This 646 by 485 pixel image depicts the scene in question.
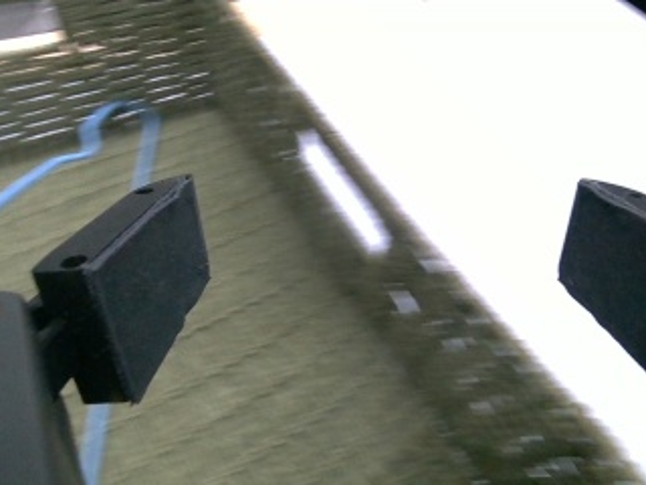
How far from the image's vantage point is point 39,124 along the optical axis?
31.4 centimetres

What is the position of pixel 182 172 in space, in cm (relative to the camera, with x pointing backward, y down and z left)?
(-32.6, -5.0, 10.1)

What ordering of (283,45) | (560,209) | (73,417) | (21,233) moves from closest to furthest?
(73,417) → (21,233) → (560,209) → (283,45)

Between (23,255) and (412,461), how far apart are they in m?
0.253

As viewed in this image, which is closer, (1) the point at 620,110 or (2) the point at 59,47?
(2) the point at 59,47

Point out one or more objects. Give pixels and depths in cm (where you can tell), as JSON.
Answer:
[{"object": "blurred basket wall", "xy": [336, 192], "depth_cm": 23.1}, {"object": "hanger", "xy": [83, 152]}]

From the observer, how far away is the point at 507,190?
353 millimetres

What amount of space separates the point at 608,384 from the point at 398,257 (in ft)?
0.607

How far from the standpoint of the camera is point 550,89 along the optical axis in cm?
44.5

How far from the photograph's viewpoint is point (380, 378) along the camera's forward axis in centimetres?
25.1

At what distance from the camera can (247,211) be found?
30.9cm

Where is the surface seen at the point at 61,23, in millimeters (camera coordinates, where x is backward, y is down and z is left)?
(-281, -134, 159)

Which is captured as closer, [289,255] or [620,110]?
[289,255]

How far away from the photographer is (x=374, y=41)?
45.4 cm

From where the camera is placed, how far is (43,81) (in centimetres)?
29.8

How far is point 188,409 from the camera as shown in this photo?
233mm

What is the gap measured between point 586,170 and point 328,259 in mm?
266

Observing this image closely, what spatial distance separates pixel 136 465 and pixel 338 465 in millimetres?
97
